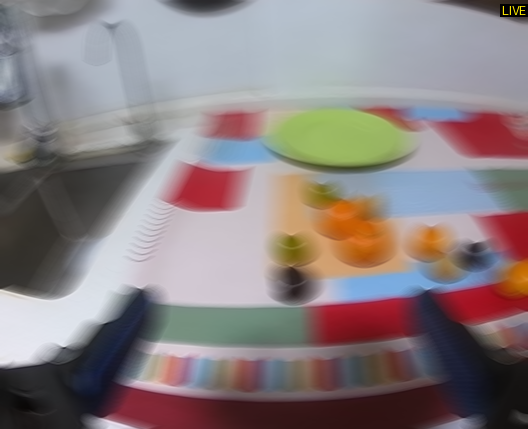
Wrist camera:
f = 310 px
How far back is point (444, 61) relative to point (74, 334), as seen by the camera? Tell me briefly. That's about 10.1 in.
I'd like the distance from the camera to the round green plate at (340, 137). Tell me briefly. Roughly 18.7 in from the viewpoint.
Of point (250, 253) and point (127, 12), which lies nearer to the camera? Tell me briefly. Should be point (250, 253).
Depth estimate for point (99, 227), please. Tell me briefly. 25.2 in from the camera.
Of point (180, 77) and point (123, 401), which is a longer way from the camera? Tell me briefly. Point (180, 77) is more distant.
